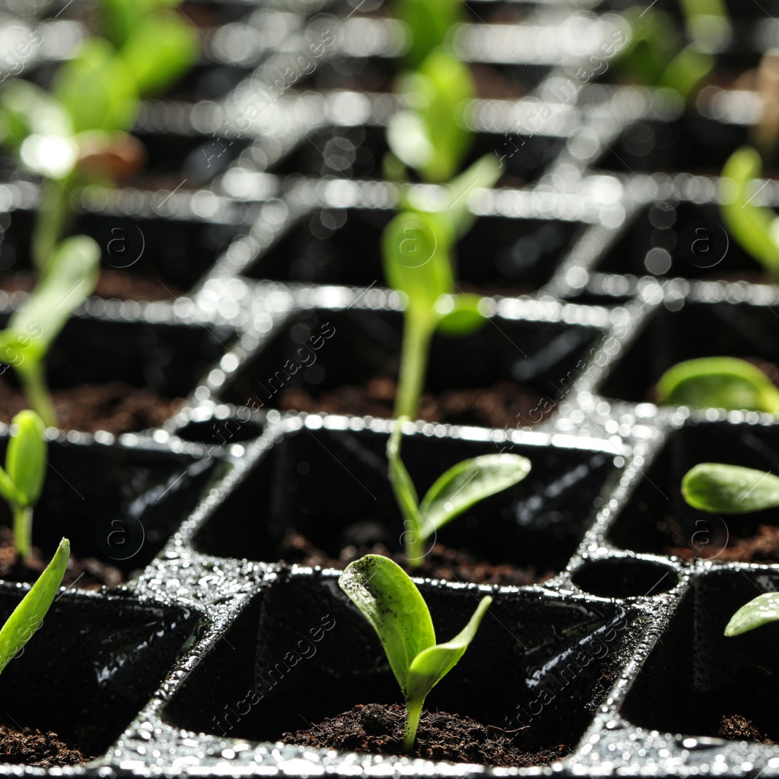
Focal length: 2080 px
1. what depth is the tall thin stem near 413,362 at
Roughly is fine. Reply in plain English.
The tall thin stem near 413,362 lies at roughly 11 inches from the camera.
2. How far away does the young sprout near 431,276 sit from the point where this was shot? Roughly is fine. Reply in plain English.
Seen from the camera, the young sprout near 431,276 lies at a depth of 10 inches.
